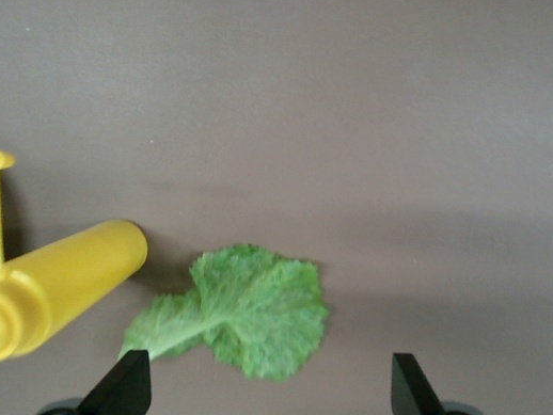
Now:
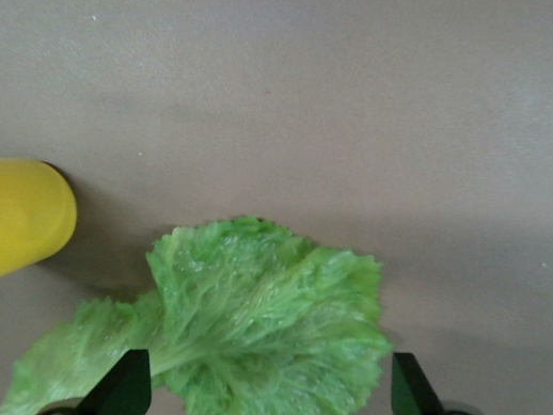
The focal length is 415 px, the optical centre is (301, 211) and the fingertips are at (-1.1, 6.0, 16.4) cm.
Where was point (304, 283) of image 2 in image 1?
[274, 279]
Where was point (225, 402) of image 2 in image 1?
[237, 350]
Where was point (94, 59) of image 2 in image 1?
[152, 163]
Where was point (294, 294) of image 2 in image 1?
[269, 286]
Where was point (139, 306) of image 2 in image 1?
[187, 296]
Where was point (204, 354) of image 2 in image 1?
[223, 322]
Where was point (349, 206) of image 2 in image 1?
[300, 234]
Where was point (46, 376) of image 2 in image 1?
[142, 336]
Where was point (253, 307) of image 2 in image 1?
[248, 294]
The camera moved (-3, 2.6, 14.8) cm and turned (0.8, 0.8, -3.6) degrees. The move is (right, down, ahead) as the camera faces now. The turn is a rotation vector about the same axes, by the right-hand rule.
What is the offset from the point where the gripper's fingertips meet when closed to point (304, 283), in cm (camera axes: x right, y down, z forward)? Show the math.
Match in image 1: (274, 279)
Lens distortion: small
Corrected for the turn = (274, 279) rotated by (-0.8, -0.8, 3.6) degrees = (264, 283)
Parallax in x = 264 - 304 = -40 px
Pixels from centre = 264 - 301 = -37 px
Depth = (focal length * move right - pixels from centre * move ahead) / parallax = (415 * (-3) - (-37) * 14.8) / (-40) = (-1245 - (-547.6)) / (-40) = -697.4 / (-40) = 17.4 cm
Right of the camera = (x - centre x) * depth / focal length = (304 - 301) * 17.4 / 415 = 0.1 cm
Down from the camera = (y - centre y) * depth / focal length = (283 - 211) * 17.4 / 415 = 3.0 cm
From the fingertips = (right, down, depth) - fingertips = (0.1, 3.0, 17.4) - (-1.1, 6.0, 16.4) = (1.2, -3.0, 1.0) cm
Would closing now pinch that exact spot? no
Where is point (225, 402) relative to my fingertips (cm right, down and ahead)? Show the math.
Match in image 1: (237, 350)
Lens distortion: small
Corrected for the turn = (237, 350) rotated by (-0.8, -0.8, 3.6) degrees = (222, 352)
Parallax in y = 352 - 402 = -50 px
Pixels from centre = 352 - 211 = 141 px
Depth = (focal length * move down - pixels from centre * move ahead) / parallax = (415 * 2.6 - 141 * 14.8) / (-50) = (1079 - 2086.8) / (-50) = -1007.8 / (-50) = 20.2 cm
Right of the camera = (x - centre x) * depth / focal length = (225 - 301) * 20.2 / 415 = -3.7 cm
Down from the camera = (y - centre y) * depth / focal length = (402 - 211) * 20.2 / 415 = 9.3 cm
From the fingertips = (right, down, depth) - fingertips = (-3.7, 9.3, 20.2) - (-1.1, 6.0, 16.4) = (-2.6, 3.3, 3.8) cm
Would closing now pinch that exact spot? no
